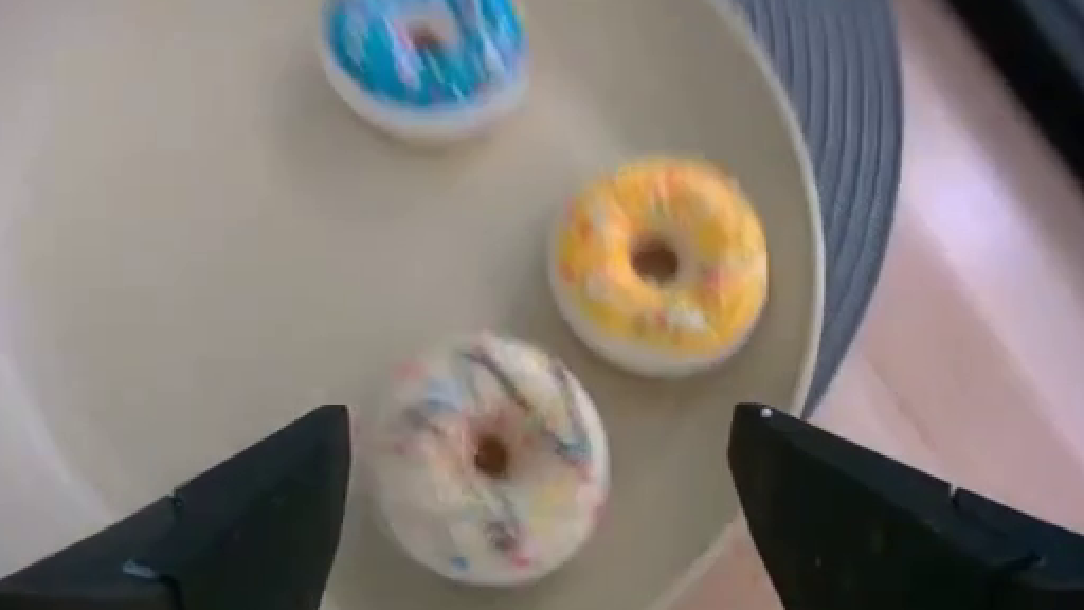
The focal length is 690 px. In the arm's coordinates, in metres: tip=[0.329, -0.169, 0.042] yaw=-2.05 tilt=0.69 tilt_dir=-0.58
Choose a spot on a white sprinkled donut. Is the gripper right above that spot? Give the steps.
White sprinkled donut: pixel (485, 452)
Where the gripper would land: (531, 465)
Offset right in the picture ≈ -0.009 m
Offset up in the picture ≈ 0.003 m
Picture right, in the arm's axes = (cos(yaw), sin(yaw)) = (cos(-2.05), sin(-2.05)) = (-0.461, -0.887)
Picture up, in the arm's axes = (-sin(yaw), cos(yaw)) = (0.887, -0.461)
Move = offset right * picture right + offset up * picture up = -0.009 * (-0.461, -0.887) + 0.003 * (0.887, -0.461) = (0.007, 0.007) m
Target = tip + move = (0.329, -0.169) + (0.007, 0.007) = (0.336, -0.162) m
Distance to move = sqrt(0.007^2 + 0.007^2) = 0.010 m
Lined up (within 0.02 m)? 0.010 < 0.02, so yes
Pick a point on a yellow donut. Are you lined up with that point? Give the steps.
Yellow donut: pixel (659, 263)
Where the gripper would land: (531, 465)
Offset right in the picture ≈ 0.031 m
Offset up in the picture ≈ 0.047 m
Picture right, in the arm's axes = (cos(yaw), sin(yaw)) = (cos(-2.05), sin(-2.05)) = (-0.461, -0.887)
Picture up, in the arm's axes = (-sin(yaw), cos(yaw)) = (0.887, -0.461)
Move = offset right * picture right + offset up * picture up = 0.031 * (-0.461, -0.887) + 0.047 * (0.887, -0.461) = (0.027, -0.049) m
Target = tip + move = (0.329, -0.169) + (0.027, -0.049) = (0.356, -0.218) m
Distance to move = sqrt(0.027^2 + (-0.049)^2) = 0.056 m
Lined up (within 0.02 m)? 0.056 >= 0.02, so no
